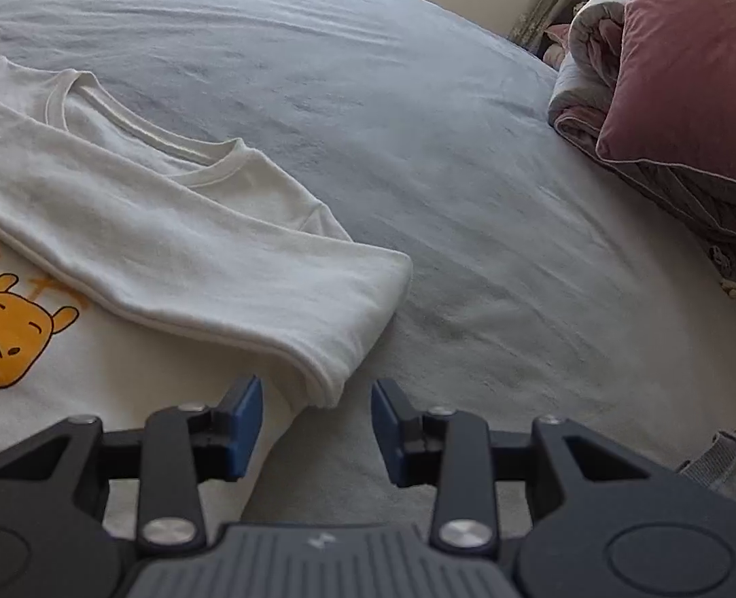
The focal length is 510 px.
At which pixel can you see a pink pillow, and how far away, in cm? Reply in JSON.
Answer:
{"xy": [721, 65], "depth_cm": 49.3}

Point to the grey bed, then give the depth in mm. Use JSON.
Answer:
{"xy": [381, 85], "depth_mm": 560}

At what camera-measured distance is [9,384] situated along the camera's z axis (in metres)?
0.164

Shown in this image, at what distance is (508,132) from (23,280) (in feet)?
1.945

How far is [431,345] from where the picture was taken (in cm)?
29.7

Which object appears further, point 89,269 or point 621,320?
point 621,320

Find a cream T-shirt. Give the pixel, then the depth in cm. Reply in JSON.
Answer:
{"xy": [150, 215], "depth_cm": 25.0}

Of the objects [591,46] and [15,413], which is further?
[591,46]

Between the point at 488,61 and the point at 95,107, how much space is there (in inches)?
32.70

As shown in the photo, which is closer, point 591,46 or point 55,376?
point 55,376

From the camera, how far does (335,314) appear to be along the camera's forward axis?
0.214m

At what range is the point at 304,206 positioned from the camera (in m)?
0.314

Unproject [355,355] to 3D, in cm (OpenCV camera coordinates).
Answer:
(-0.5, 2.4, 21.3)

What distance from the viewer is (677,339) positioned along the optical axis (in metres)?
0.435

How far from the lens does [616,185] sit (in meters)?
0.702

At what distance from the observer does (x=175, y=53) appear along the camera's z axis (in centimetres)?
41.6

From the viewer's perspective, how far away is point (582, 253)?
46.5 cm

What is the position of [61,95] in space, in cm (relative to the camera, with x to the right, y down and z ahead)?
(-21.6, -14.3, 29.0)

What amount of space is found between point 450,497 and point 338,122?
41.9 centimetres

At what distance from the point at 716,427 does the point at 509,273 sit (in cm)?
24.9
